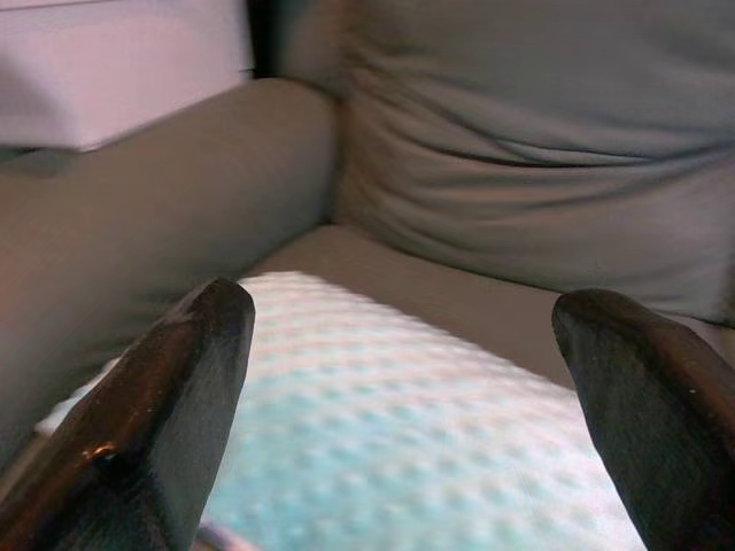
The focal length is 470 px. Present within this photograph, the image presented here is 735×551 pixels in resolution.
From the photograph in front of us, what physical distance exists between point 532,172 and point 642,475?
1.682ft

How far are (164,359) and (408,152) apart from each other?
0.554 metres

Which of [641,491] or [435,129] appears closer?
[641,491]

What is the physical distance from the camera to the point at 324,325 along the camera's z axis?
0.324m

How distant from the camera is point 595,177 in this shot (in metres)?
0.528

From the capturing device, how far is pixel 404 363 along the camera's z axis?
0.943 ft

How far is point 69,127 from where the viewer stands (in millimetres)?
506

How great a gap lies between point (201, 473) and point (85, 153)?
557 millimetres

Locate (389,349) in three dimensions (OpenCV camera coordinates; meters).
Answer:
(0.015, 0.050, 0.300)

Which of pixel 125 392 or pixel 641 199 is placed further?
pixel 641 199

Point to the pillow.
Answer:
[391,459]

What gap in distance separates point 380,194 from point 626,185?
0.292 metres

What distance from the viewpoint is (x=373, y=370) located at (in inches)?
11.05

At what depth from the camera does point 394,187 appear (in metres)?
0.615

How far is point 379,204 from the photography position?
25.07 inches

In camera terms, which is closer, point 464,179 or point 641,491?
point 641,491

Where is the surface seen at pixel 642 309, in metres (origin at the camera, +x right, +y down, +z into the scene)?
(0.049, 0.007, 0.084)

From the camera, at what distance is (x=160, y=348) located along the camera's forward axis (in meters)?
0.070
